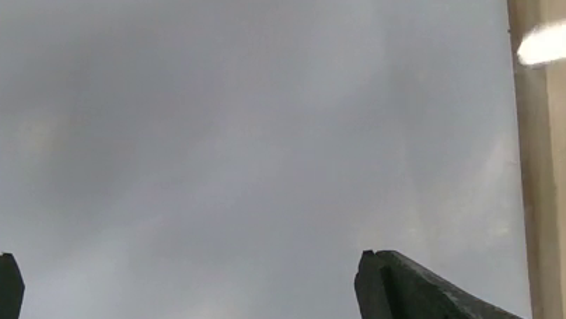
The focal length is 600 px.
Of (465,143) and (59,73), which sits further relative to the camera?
(465,143)

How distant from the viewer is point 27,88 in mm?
209

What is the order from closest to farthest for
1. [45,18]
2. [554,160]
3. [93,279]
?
[45,18] < [93,279] < [554,160]

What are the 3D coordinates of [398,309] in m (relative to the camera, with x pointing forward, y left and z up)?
(0.131, -0.024, -0.032)

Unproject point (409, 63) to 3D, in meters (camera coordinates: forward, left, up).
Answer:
(0.235, -0.047, 0.036)

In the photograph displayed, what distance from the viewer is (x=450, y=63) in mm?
238

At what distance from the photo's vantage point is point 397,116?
0.238 metres

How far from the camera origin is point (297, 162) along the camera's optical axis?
0.769ft

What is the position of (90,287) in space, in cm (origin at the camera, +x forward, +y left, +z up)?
(22.8, 7.6, -5.0)

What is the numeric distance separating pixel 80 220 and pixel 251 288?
0.073 meters

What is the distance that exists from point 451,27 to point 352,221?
0.274 ft

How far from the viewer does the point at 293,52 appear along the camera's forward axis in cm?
22.6

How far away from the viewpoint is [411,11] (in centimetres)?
23.1

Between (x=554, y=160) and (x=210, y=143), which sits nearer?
(x=210, y=143)

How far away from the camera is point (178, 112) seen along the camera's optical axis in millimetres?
222

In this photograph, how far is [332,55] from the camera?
9.01 inches

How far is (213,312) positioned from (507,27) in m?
0.160

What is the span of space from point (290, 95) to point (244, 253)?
6.4 cm

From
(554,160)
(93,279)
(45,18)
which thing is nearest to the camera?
(45,18)

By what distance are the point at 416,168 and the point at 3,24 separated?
0.539ft

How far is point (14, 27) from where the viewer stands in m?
0.205

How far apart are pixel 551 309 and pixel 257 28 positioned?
0.573 feet

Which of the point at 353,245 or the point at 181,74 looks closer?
the point at 181,74
